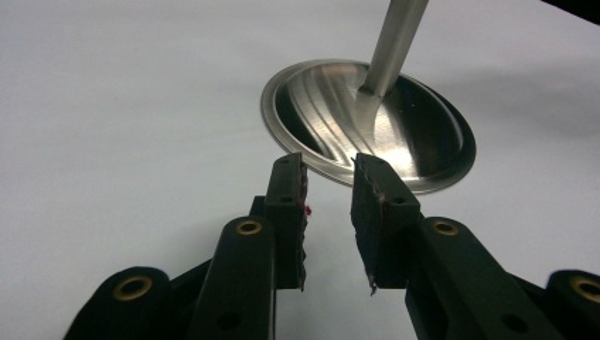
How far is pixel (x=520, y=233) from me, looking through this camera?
16.0 cm
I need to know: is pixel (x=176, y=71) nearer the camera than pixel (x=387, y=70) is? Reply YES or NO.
NO
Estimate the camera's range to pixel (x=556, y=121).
25.1 cm
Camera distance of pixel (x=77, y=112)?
17.5 cm
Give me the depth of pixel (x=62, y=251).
11.9 cm
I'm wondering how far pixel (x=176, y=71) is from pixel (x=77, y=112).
7.0 cm
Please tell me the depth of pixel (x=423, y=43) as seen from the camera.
32.5 cm
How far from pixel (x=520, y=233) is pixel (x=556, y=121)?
15.1 cm
